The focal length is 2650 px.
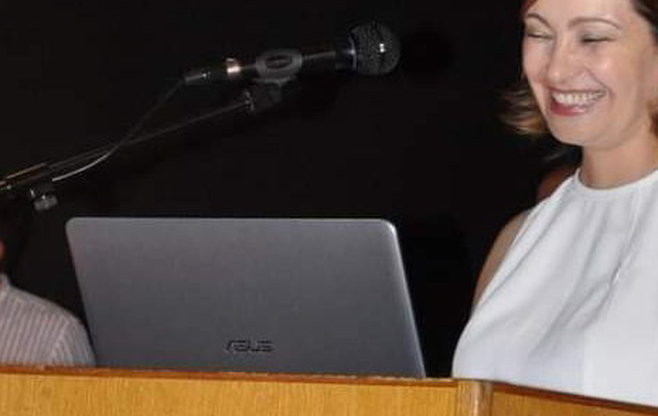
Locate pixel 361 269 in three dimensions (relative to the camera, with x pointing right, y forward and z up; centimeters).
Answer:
(3, 281, -7)

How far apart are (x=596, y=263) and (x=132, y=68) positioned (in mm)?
3974

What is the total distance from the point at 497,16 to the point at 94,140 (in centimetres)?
118

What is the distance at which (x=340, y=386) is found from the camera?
79.3 inches

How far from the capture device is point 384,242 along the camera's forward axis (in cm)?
278

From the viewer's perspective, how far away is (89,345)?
23.0ft

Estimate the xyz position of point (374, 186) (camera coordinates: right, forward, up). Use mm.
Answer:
(125, 7333, 61)

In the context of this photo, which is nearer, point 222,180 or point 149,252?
point 149,252

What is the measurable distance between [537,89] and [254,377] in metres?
1.23

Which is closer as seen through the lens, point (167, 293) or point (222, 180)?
point (167, 293)

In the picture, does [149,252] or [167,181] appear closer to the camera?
[149,252]

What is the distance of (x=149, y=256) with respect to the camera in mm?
2951

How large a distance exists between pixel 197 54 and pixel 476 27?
2.63 ft

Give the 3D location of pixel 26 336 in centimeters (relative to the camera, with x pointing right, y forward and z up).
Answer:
(-77, 673, -32)

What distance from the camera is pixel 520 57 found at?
7370mm

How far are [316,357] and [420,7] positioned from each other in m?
4.48

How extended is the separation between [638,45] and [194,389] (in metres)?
1.20

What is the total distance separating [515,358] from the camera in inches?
124

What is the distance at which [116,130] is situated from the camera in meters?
7.08

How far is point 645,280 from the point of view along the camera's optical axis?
305cm

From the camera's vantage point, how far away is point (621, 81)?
3.17 meters
